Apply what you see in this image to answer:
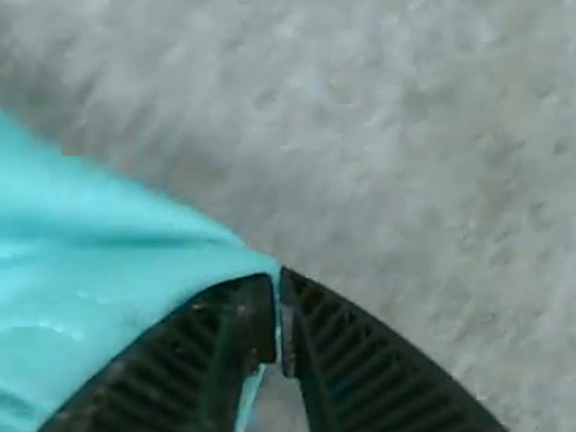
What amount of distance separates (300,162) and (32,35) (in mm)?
67

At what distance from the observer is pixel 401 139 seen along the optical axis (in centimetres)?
18.2

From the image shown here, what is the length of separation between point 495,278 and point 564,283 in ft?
0.081

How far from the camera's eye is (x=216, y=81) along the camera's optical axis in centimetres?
16.4

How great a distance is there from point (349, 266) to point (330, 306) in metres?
0.058

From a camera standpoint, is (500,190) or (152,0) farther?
(500,190)

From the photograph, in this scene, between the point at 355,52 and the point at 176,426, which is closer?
the point at 176,426

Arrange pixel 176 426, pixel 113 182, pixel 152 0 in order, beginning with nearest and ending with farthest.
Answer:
pixel 176 426 → pixel 113 182 → pixel 152 0

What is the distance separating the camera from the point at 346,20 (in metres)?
0.174

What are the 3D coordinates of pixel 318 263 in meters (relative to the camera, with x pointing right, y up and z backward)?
(0.008, -0.012, -0.176)

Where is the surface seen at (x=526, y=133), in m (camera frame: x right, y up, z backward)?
(0.068, 0.024, -0.195)

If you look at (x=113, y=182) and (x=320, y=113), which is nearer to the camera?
(x=113, y=182)

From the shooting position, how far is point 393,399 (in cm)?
9.8

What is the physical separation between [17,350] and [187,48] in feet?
0.246

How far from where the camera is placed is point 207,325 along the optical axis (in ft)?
0.382

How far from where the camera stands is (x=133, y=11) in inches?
6.16

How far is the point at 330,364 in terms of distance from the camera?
0.107 meters

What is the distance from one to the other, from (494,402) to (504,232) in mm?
48

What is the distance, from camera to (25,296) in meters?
0.135

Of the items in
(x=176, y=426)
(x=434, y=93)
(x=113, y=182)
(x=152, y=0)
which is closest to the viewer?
(x=176, y=426)

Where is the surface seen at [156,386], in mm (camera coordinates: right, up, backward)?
(-19, -24, -101)

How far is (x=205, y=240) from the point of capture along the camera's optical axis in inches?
5.48

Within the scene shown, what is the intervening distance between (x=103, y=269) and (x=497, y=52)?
122 millimetres
